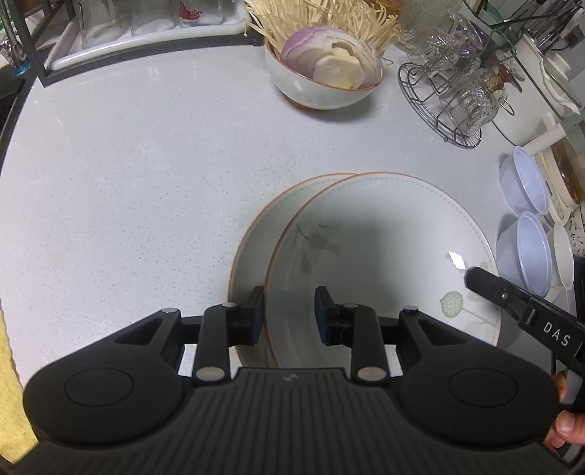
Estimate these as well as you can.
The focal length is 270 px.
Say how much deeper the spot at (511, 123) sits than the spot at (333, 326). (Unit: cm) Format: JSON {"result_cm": 25.5}
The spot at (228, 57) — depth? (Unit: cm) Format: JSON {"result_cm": 26.9}
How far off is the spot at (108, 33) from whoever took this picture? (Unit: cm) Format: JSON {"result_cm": 23.0}
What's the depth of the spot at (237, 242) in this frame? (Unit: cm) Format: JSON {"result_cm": 20.9}
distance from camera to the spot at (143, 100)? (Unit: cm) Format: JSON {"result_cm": 22.6}
